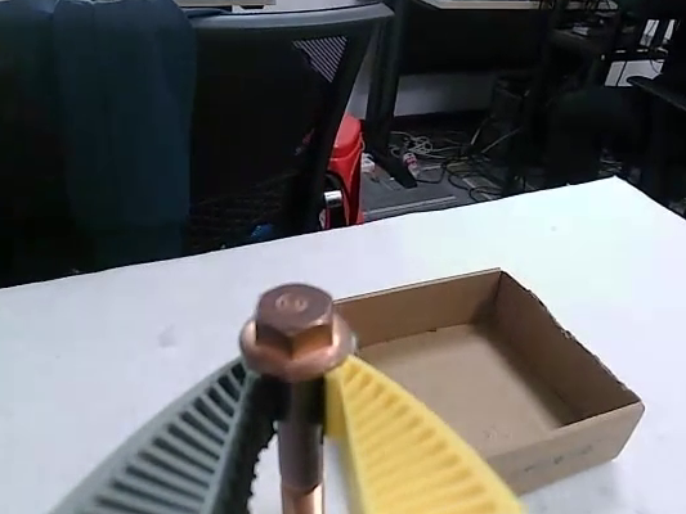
distance camera the point at (x=183, y=287)
Use centimeters.
around 47.9 cm
depth from camera for the point at (x=381, y=90)
Use centimeters.
around 232.7 cm
How far is the point at (x=290, y=217) from me, looking through this camera in centimeters?
around 86.8 cm
Of the two, the point at (x=187, y=184) and the point at (x=312, y=112), which is closest to the camera?
the point at (x=187, y=184)
Say whether the point at (x=564, y=210) is located less than 120 cm from the camera that shot this. Reply YES or NO.
YES
How far back from the lens is the point at (x=0, y=143) in centimeters?
around 52.9 cm
How far from the point at (x=290, y=217) is the point at (x=312, y=112) in centimeters?
around 20.0 cm
